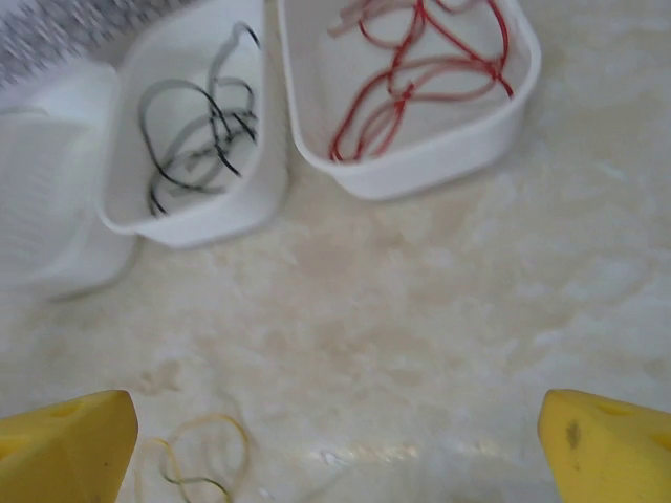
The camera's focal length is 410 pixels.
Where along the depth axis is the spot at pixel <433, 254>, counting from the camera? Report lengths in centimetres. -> 28.8 cm
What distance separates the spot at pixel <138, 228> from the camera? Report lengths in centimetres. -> 31.5 cm
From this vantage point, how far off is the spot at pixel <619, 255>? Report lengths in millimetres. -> 244 mm
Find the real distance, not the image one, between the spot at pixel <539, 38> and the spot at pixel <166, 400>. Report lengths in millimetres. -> 411 mm
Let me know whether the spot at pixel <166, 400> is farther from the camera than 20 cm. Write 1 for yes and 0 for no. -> 1
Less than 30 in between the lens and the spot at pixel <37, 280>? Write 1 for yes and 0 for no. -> 1
